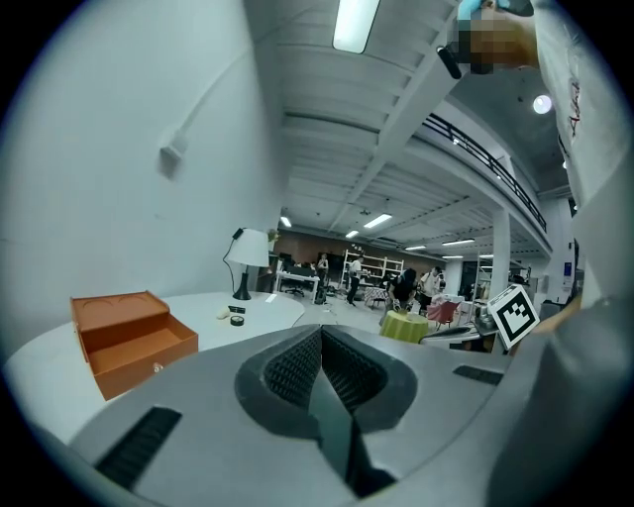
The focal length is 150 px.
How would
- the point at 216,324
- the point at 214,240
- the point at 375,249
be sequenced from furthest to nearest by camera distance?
the point at 375,249
the point at 214,240
the point at 216,324

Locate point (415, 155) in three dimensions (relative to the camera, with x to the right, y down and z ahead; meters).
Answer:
(1.117, -1.095, 1.393)

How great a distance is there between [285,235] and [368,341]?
5.158m

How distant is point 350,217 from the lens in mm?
4185

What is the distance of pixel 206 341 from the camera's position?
0.314m

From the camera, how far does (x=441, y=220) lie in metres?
3.182

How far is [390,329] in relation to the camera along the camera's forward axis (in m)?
1.816

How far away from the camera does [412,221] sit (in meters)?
3.651

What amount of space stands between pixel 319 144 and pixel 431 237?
4.604 meters

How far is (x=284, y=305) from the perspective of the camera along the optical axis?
2.539 ft

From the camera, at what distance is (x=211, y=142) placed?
543 mm

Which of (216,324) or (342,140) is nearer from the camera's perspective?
(216,324)

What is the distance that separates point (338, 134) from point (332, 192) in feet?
5.888

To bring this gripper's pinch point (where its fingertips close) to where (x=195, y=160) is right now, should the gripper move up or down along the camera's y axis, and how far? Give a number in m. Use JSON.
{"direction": "up", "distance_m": 0.448}

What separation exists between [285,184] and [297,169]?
1.986 ft

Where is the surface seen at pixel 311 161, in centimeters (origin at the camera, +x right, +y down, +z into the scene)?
(-12.8, -149.7, 232.0)

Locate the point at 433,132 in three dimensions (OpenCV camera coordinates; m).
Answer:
(1.384, -1.434, 1.265)

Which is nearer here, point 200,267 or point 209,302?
point 209,302

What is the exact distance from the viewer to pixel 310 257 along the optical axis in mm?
5095

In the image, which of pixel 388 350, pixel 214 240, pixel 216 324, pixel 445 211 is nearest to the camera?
pixel 388 350

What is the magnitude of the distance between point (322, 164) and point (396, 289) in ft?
8.165

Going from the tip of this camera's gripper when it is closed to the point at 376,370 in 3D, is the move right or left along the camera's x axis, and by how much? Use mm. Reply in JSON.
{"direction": "right", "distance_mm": 19}

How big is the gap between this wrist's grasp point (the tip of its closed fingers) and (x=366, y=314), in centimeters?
434.6

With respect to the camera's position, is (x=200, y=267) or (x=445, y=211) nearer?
(x=200, y=267)

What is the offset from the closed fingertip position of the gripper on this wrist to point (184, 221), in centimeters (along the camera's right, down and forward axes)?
(-60.1, -18.1, 41.6)

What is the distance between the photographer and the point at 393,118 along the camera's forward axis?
42.34 inches

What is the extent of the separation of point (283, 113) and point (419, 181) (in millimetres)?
2353
